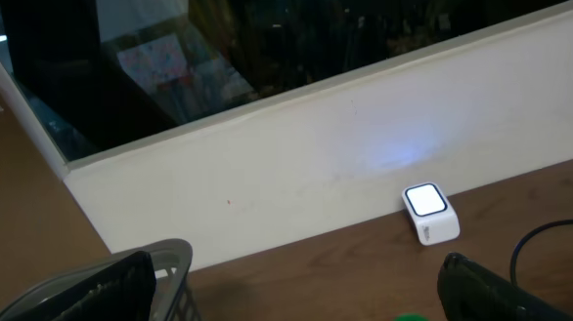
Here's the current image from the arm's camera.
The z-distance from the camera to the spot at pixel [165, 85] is 72 cm.
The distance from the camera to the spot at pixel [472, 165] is 77 cm.
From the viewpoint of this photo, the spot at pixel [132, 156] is 74 cm away.
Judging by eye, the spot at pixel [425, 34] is 70 cm from the camera.
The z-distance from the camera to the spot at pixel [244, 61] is 71 cm.
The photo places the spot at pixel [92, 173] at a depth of 75 cm.
